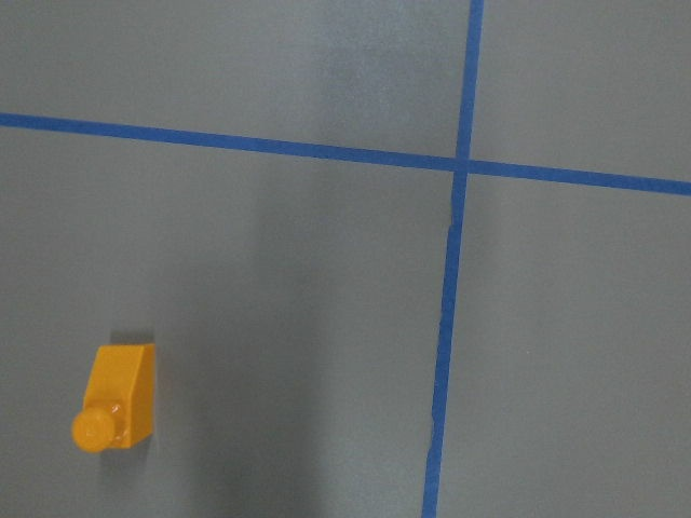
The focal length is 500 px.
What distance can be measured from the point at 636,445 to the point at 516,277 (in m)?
0.142

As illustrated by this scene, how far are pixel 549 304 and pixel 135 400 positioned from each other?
28.9cm

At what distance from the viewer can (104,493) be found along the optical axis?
0.348m

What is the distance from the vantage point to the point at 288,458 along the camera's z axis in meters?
0.348

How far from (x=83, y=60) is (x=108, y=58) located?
0.062 ft

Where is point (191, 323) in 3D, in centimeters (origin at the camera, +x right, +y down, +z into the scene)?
(-11.1, 4.7, 35.8)

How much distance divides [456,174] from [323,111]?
10.8cm

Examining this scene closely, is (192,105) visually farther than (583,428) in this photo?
Yes

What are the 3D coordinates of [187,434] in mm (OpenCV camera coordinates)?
(-112, 125, 351)

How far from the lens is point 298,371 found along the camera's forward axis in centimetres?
35.4

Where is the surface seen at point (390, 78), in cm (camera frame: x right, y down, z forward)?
(3.2, -13.3, 37.1)

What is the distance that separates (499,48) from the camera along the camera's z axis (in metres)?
0.372

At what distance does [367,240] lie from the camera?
36.1cm

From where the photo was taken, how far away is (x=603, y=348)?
35.3cm

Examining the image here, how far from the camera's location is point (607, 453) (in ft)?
1.137

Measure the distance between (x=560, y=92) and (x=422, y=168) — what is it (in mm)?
118

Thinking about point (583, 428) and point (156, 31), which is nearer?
point (583, 428)

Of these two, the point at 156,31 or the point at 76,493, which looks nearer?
the point at 76,493

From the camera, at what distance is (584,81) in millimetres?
369

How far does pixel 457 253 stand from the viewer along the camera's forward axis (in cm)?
35.9

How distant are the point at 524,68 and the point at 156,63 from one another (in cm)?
27.5
